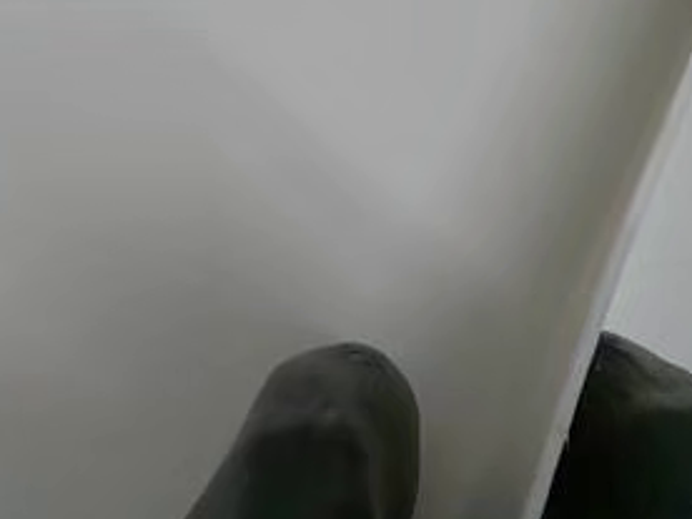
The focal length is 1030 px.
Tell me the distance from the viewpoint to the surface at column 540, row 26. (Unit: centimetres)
The surface at column 540, row 26 sits about 14.6 centimetres away.
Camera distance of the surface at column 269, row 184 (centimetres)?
It's 14.1 centimetres away.
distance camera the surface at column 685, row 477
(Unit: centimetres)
It's 6.6 centimetres away.
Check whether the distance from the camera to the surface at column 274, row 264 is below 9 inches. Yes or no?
Yes
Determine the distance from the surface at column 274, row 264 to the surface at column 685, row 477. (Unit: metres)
~0.076 metres
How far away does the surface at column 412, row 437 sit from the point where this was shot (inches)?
The depth is 3.3 inches.
